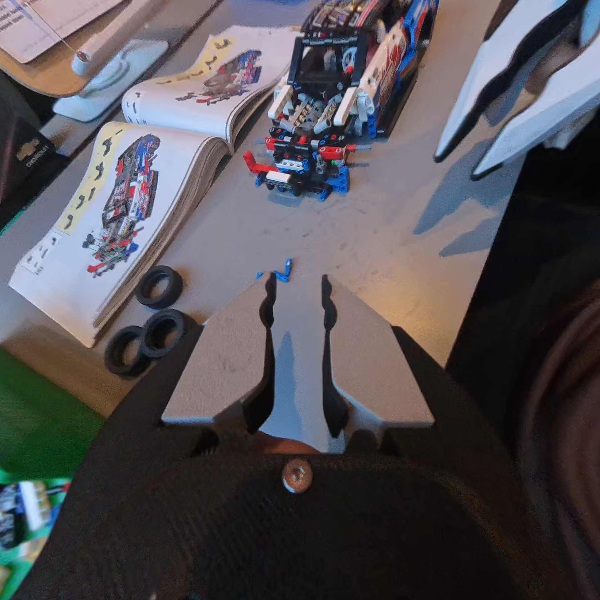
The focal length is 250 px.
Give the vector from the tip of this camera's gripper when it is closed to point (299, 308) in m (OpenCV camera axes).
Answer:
(0.000, 0.022, 0.059)

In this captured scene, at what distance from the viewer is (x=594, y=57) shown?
0.12m

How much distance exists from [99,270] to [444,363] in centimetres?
33.5

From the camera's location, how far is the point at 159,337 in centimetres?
22.4

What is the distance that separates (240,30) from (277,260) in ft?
1.52

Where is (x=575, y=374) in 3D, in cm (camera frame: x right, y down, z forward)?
(18.6, 5.0, 17.0)

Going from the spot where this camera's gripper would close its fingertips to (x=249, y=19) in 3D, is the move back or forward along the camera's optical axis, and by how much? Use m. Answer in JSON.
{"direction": "forward", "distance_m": 0.289}

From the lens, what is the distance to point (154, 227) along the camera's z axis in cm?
26.6

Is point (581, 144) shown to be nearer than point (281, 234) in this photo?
No

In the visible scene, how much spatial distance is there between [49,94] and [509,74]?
530 millimetres

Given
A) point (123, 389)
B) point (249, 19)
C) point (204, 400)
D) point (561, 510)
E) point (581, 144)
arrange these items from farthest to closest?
point (581, 144), point (249, 19), point (123, 389), point (561, 510), point (204, 400)

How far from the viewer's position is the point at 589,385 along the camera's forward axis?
0.16 metres

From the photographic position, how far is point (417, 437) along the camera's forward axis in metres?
0.06

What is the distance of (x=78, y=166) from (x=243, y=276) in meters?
0.37

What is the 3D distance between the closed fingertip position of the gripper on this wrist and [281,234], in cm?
10.6

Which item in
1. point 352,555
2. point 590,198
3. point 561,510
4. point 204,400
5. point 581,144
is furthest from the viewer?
point 581,144

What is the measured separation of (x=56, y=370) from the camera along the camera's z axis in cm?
24.6

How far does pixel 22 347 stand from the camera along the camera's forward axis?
0.27 meters

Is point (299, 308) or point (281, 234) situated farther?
point (281, 234)

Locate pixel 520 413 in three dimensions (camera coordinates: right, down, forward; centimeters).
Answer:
(17.0, 8.8, 19.5)

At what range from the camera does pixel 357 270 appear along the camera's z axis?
0.694ft

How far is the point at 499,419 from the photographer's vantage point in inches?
8.28

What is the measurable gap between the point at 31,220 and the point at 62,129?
0.22 m

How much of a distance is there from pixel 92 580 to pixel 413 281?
8.15 inches

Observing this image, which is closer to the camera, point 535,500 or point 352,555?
point 352,555

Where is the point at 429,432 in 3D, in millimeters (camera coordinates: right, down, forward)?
(31, 32, 61)

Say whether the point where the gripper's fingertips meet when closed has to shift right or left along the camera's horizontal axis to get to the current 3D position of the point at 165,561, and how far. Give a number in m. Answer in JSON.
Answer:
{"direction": "left", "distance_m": 0.021}
